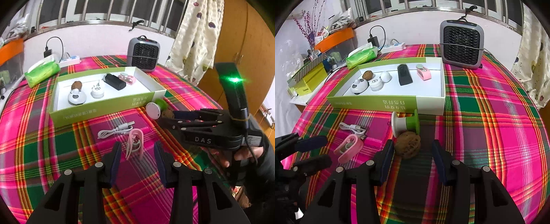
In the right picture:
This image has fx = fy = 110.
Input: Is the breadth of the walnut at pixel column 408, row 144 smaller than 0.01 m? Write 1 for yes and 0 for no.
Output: 0
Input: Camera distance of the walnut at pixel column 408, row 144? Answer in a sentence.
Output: In camera coordinates, the walnut at pixel column 408, row 144 has a depth of 106 mm.
